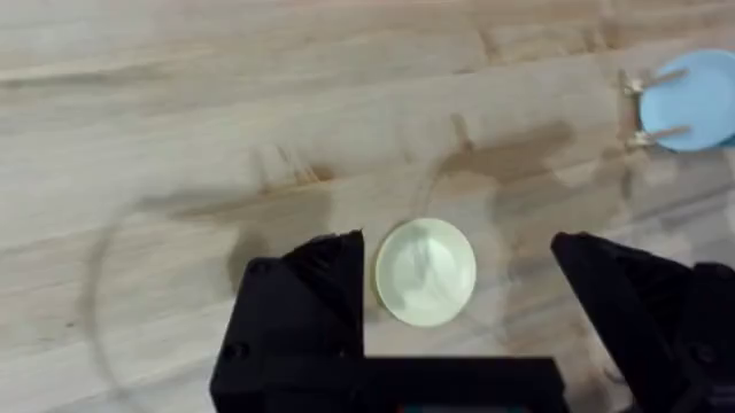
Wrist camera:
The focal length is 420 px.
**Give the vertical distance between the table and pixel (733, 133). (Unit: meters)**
0.083

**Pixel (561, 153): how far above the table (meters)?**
0.000

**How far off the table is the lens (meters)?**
0.413

